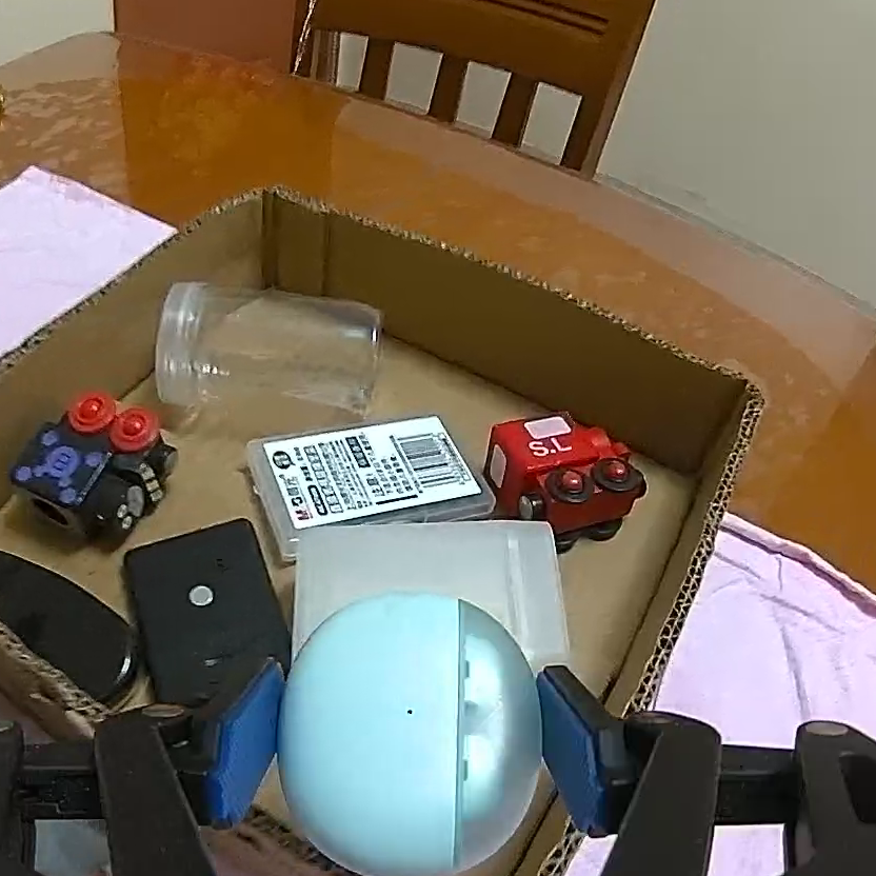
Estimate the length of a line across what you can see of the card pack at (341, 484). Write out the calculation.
Real span ~ 8.4 cm
Edge pixels: (261, 504), (462, 456)
Apparent span = sqrt((462 - 261)**2 + (504 - 456)**2) = 207 px
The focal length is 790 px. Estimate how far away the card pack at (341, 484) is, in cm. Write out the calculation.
Distance = focal length * real span / apparent span = 790 * 8.4 / 207 = 32.1 cm
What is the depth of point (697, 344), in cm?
43.3
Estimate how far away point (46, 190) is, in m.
0.467
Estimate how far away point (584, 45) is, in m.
0.677
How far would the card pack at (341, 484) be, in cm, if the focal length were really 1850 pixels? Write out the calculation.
Distance = focal length * real span / apparent span = 1850 * 8.4 / 207 = 75.1 cm
